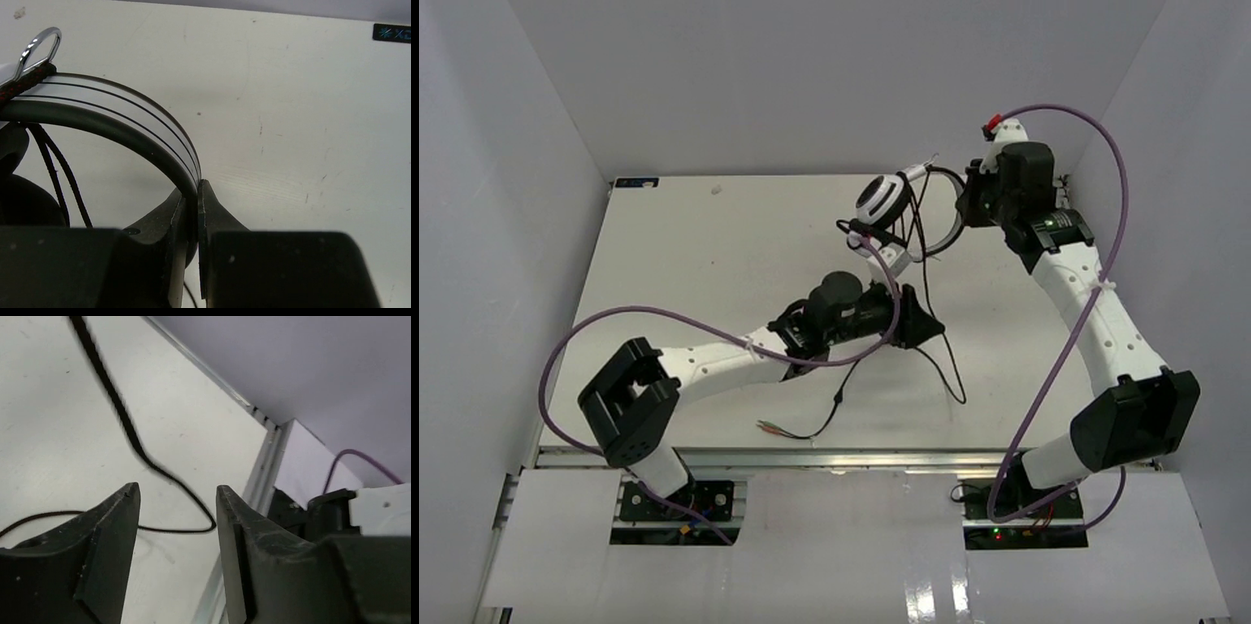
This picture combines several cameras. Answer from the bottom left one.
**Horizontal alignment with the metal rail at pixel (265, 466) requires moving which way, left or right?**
right

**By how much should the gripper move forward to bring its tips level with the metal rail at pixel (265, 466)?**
9.6 inches

